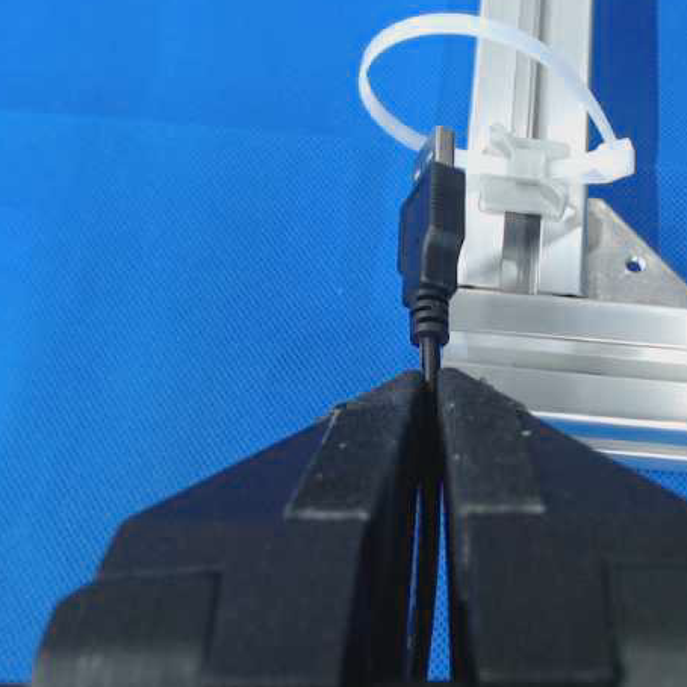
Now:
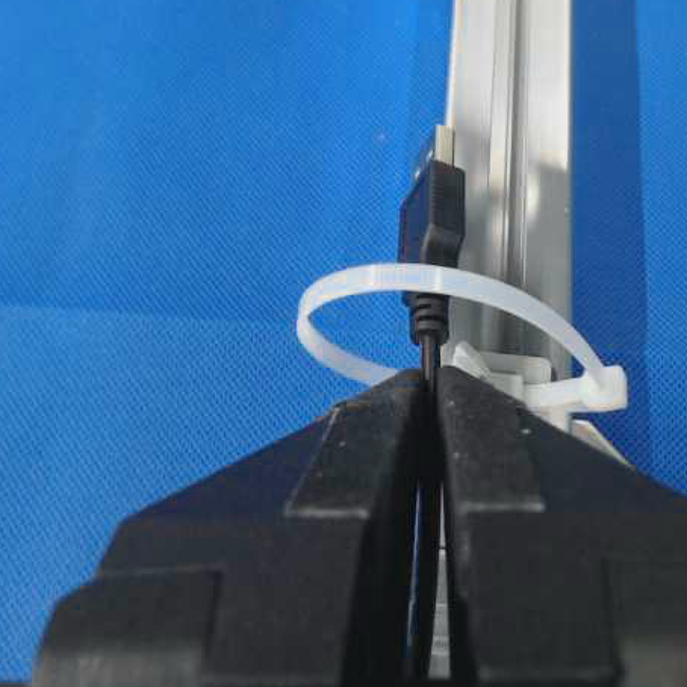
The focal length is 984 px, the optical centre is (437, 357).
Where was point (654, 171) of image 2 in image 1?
[668, 9]
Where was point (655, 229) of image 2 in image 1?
[668, 59]
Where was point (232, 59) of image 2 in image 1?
out of view
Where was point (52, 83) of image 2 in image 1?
out of view
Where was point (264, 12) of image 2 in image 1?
out of view
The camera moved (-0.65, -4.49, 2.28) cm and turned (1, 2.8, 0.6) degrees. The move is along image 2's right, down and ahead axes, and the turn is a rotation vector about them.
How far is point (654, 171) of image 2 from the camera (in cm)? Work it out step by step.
Same point in image 1: (668, 9)
Lens distortion: small
With the camera's turn undone = (668, 9) rotated by (-1, -2.8, -0.6) degrees = (613, 29)
Shift in y = 29 − 171 = -142 px
Pixels from centre = 29 − 357 = -328 px
Depth = (focal length × move down − pixels from centre × move ahead) ÷ shift = (984 × (-4.49) − (-328) × 2.28) ÷ (-142) = (-4418.16 − (-747.84)) ÷ (-142) = -3670.32 ÷ (-142) = 25.8 cm
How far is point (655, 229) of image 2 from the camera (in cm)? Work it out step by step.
Same point in image 1: (668, 59)
Lens distortion: small
With the camera's turn undone = (668, 59) rotated by (-1, -2.8, -0.6) degrees = (614, 78)
Shift in y = 78 − 229 = -151 px
Pixels from centre = 78 − 357 = -279 px
Depth = (focal length × move down − pixels from centre × move ahead) ÷ shift = (984 × (-4.49) − (-279) × 2.28) ÷ (-151) = (-4418.16 − (-636.12)) ÷ (-151) = -3782.04 ÷ (-151) = 25.0 cm
